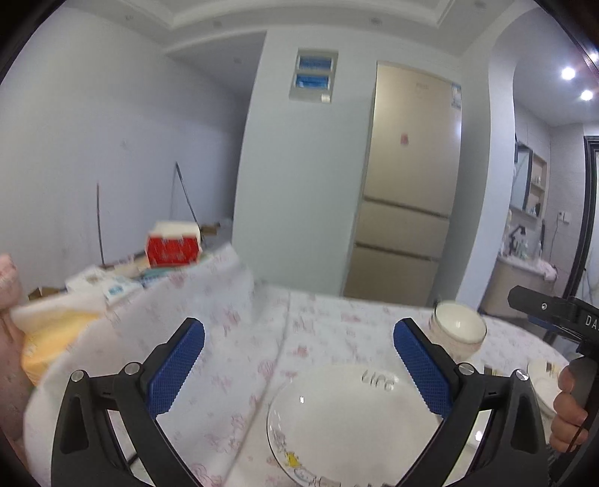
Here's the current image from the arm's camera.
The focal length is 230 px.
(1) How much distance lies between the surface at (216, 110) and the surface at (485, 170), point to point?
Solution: 346.9 centimeters
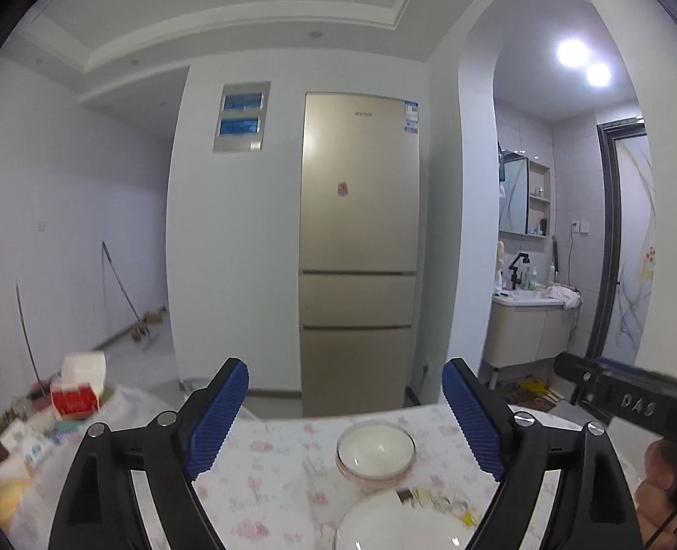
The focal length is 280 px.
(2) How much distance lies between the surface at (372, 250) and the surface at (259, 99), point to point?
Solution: 127.9 centimeters
